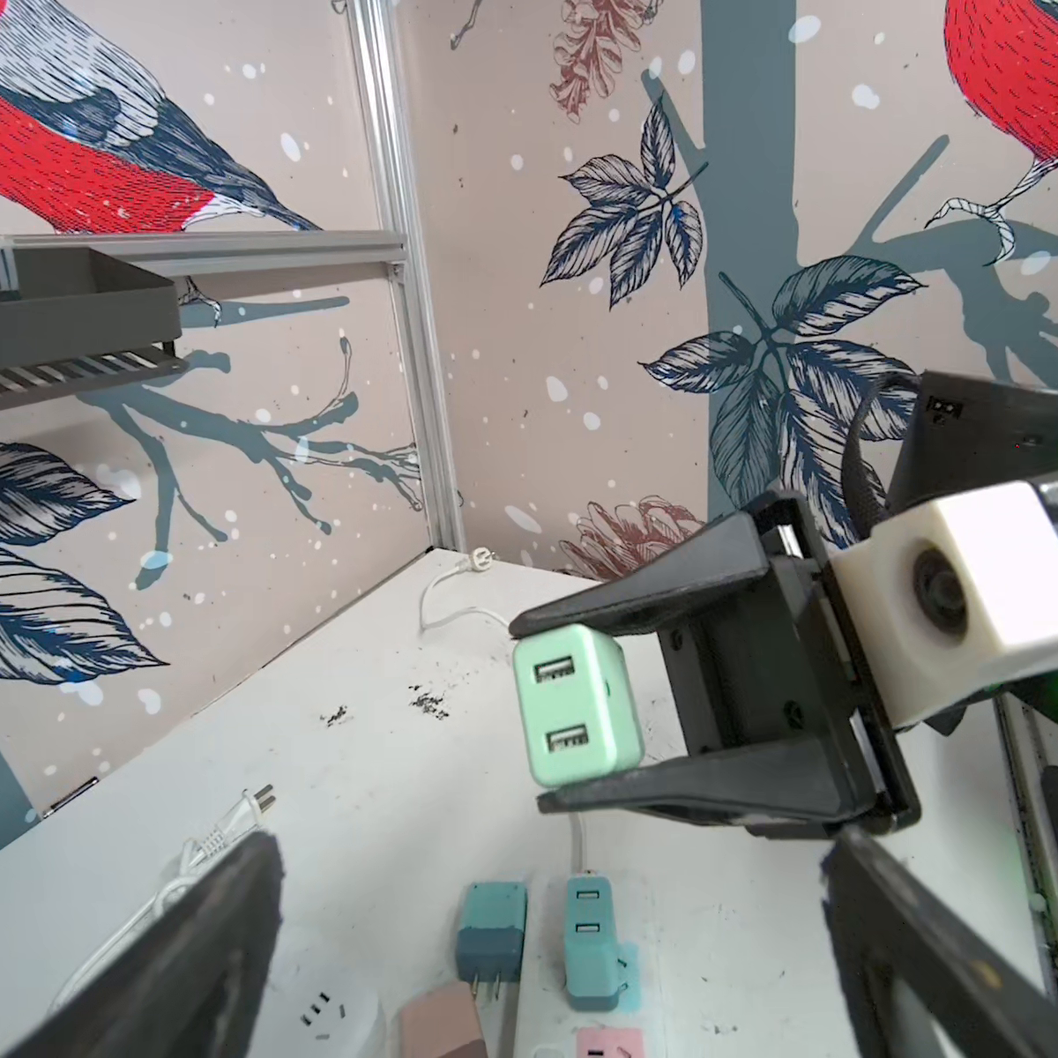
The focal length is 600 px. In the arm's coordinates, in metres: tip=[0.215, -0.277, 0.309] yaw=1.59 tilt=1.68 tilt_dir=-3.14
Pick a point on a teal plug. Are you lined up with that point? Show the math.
Teal plug: at (568, 663)
Going straight down, the gripper lands: below the image
Error right in the image ≈ 0.006 m
Error up in the image ≈ 0.075 m
Image right, in the arm's axes = (cos(yaw), sin(yaw)) = (cos(1.59), sin(1.59)) = (-0.019, 1.000)
Image up, in the arm's axes = (-sin(yaw), cos(yaw)) = (-1.000, -0.019)
Move = error right × image right + error up × image up = 0.006 × (-0.019, 1.000) + 0.075 × (-1.000, -0.019) = (-0.075, 0.005) m
Goal = tip + move = (0.215, -0.277) + (-0.075, 0.005) = (0.140, -0.272) m
Distance to move = √((-0.075)² + 0.005²) = 0.075 m
Lined up (within 0.02 m)? 0.075 ≥ 0.02, so no
